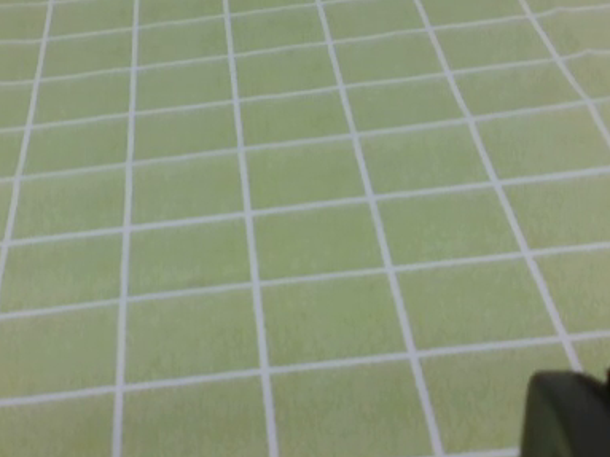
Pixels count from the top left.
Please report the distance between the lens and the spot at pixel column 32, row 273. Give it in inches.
I'd estimate 15.9 in.
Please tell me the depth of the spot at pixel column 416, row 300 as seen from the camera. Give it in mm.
I'd estimate 371 mm.
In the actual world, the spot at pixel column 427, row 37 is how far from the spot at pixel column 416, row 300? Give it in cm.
I get 19.1 cm.
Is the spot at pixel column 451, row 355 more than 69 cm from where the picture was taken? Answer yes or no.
no
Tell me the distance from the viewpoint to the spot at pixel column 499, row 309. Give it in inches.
It's roughly 14.3 in from the lens.
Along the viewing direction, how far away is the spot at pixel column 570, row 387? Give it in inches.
Somewhere near 4.3 in.
